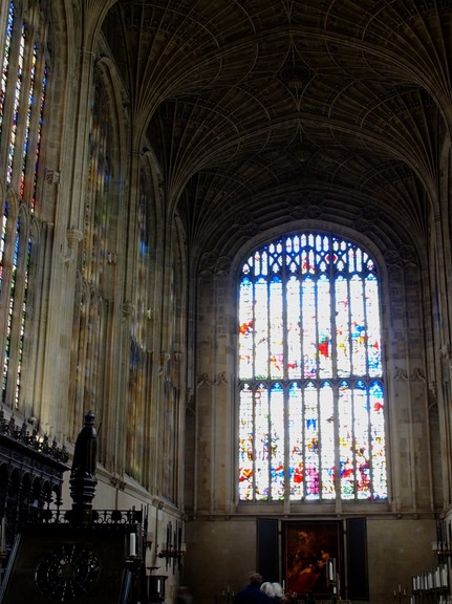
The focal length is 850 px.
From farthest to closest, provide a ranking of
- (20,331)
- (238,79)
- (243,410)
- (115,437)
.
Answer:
(243,410)
(238,79)
(115,437)
(20,331)

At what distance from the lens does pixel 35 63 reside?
66.9ft

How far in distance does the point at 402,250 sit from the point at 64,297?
65.3 ft

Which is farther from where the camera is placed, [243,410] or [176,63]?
[243,410]

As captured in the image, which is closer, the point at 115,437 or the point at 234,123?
the point at 115,437

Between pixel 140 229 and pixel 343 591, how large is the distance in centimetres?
1636

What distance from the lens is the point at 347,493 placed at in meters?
34.5

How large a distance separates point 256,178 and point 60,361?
18063 mm

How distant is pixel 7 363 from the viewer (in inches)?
712

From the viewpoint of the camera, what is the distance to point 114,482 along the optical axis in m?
24.1

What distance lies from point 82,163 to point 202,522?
731 inches

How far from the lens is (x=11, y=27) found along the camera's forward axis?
1881 centimetres

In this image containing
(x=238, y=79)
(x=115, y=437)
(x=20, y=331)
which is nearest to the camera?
(x=20, y=331)

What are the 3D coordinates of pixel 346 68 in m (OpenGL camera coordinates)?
(4.18, 8.09, -29.33)

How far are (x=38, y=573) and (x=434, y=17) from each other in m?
23.8

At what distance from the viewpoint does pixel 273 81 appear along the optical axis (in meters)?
30.5

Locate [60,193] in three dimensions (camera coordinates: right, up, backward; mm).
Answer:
(-4040, 2651, -20832)

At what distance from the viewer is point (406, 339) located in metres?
36.0

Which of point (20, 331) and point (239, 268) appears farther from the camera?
point (239, 268)

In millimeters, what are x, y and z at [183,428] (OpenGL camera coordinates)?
(-1754, -5163, -35026)

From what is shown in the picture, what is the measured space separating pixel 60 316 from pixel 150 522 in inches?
437

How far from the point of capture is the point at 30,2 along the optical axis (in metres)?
20.2

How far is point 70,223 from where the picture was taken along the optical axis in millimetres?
20983
